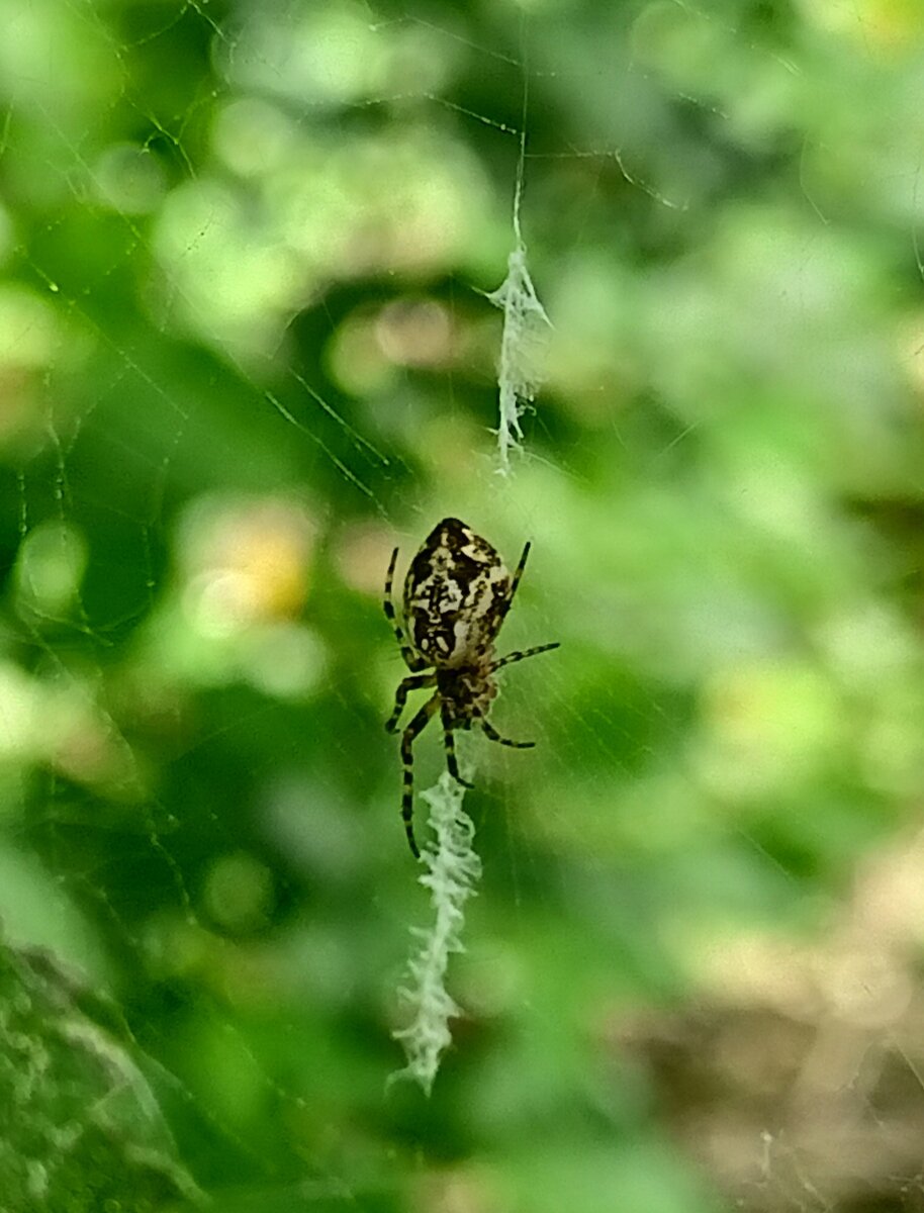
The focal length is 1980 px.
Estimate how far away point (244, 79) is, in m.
0.067
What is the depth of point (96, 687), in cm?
6.8
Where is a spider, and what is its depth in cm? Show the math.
Position in the image: (451, 642)
Endpoints: (418, 857), (463, 523)
Apparent size = √((463 - 418)² + (857 - 523)²) = 337 px
Actual size ≈ 1.1 cm
Distance from the camera = focal length · actual size / apparent size = 1980 · 1.1 / 337 = 6.5 cm
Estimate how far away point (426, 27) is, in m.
0.068
